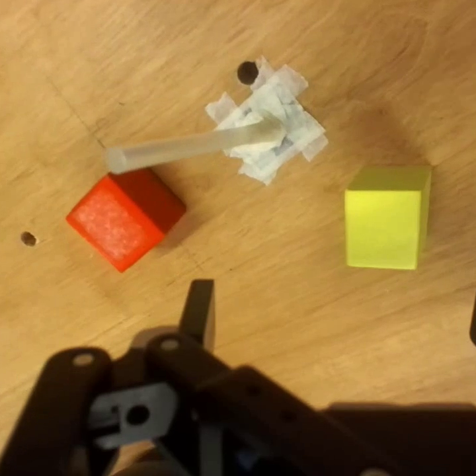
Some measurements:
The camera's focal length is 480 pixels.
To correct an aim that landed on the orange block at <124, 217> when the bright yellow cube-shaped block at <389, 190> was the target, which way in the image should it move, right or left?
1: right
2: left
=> 1: right
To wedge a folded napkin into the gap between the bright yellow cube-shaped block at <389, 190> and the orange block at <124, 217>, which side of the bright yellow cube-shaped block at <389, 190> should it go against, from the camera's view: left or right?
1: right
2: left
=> 2: left
